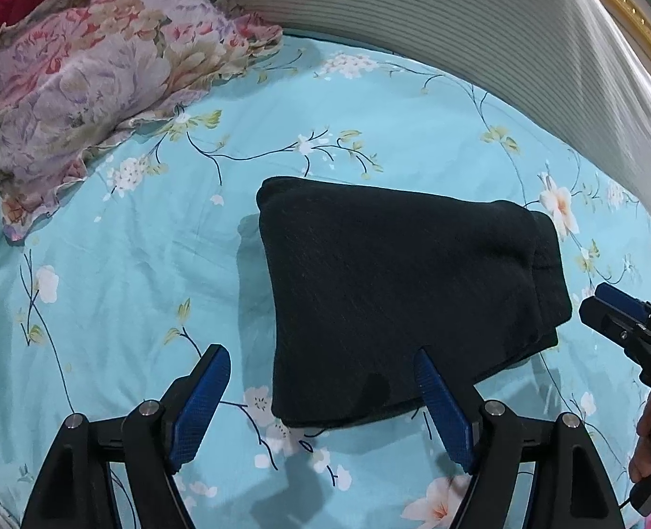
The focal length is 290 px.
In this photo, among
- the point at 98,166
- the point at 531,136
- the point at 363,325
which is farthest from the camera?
the point at 531,136

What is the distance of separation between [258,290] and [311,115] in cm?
22.1

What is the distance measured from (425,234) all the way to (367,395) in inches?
4.09

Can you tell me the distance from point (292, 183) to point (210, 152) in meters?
0.13

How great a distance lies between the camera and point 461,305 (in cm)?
17.9

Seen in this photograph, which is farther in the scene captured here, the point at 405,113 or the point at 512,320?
the point at 405,113

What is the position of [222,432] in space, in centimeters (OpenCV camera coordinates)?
(-7.3, 11.9, 17.3)

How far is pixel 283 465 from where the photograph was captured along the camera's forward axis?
16.8 cm

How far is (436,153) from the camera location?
0.33 metres

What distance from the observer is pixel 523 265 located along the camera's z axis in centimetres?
19.8

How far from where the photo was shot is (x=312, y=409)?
142 millimetres

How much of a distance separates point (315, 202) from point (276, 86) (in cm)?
25.3

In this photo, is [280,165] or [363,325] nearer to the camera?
[363,325]

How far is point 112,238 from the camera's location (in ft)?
0.70

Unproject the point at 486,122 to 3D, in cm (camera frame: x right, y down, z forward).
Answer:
(24.7, -21.8, 35.7)

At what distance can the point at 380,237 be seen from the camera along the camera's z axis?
0.565 ft

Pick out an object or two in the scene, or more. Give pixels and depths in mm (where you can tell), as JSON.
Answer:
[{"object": "ribbed pale headboard", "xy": [469, 25]}, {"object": "floral pillow", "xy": [91, 86]}, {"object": "light blue floral bedsheet", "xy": [115, 284], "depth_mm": 201}, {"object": "black pants", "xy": [399, 284], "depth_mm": 169}]

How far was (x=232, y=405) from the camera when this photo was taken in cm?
18.3
